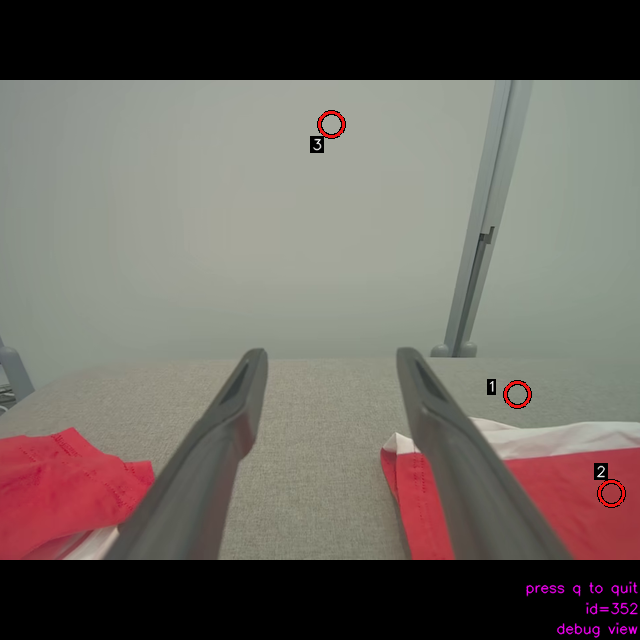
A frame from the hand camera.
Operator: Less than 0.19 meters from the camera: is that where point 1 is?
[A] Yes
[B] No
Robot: [B]
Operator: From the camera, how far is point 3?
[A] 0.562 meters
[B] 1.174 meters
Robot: [A]
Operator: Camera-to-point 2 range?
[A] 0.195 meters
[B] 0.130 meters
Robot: [A]
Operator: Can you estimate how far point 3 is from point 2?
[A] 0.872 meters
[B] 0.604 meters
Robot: [B]
